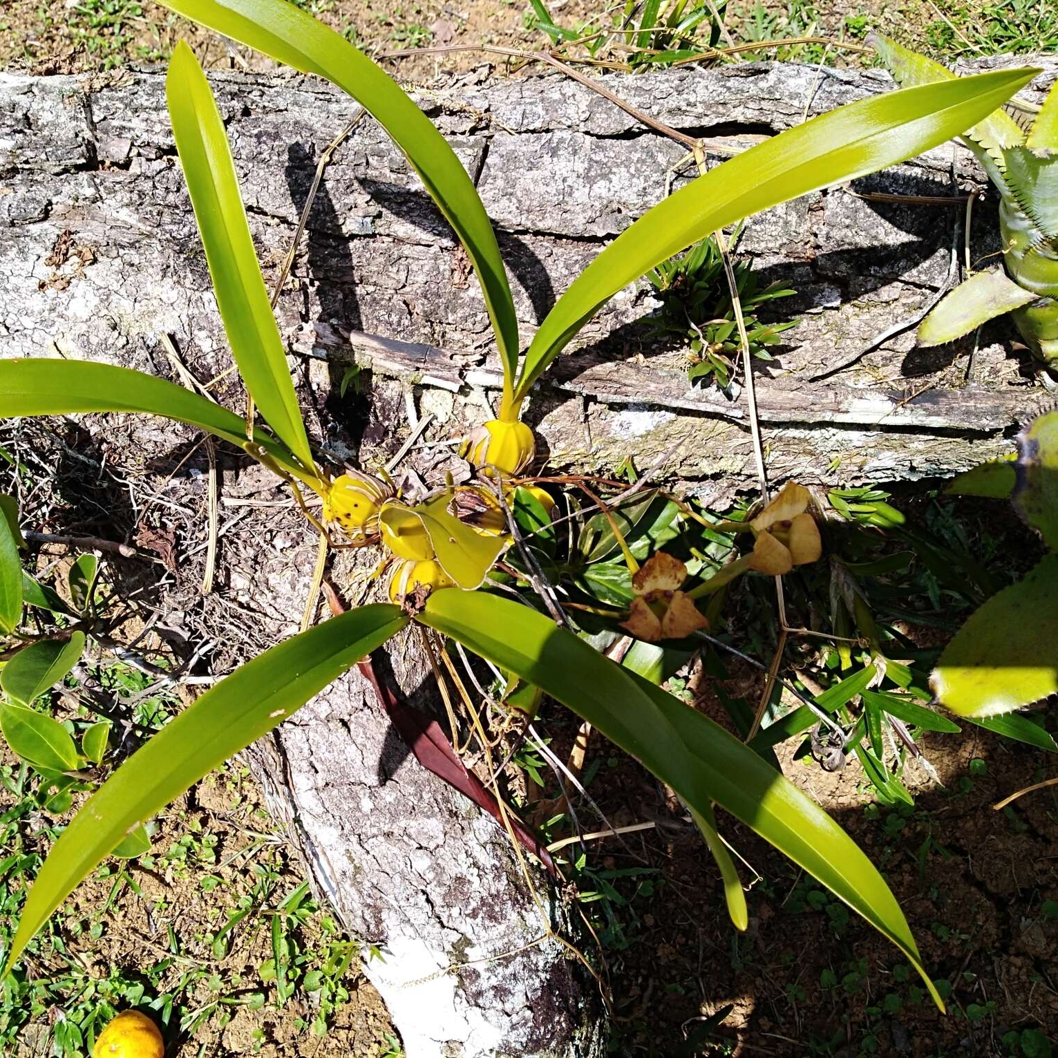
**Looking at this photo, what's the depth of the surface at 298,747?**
24.3in

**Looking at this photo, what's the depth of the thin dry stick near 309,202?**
23.2in

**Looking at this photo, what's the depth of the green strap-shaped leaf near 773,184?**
18.3in

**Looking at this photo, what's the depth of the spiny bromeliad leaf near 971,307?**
21.9in

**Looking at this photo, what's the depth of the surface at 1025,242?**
21.1in

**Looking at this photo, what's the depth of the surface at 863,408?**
24.4in

